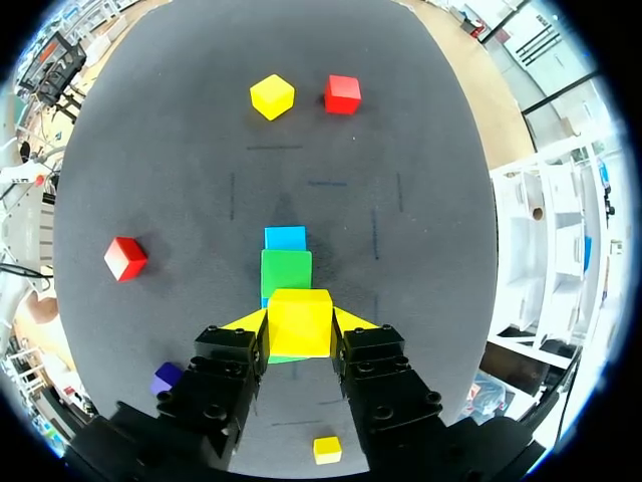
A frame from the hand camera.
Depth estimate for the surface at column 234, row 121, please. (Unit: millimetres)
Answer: 182
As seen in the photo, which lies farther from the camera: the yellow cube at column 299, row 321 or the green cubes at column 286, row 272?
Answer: green cubes
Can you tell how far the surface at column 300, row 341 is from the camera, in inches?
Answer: 3.7
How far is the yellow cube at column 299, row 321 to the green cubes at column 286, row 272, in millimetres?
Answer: 37
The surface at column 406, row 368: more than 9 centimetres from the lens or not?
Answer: no
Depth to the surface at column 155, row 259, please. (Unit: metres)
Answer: 0.166
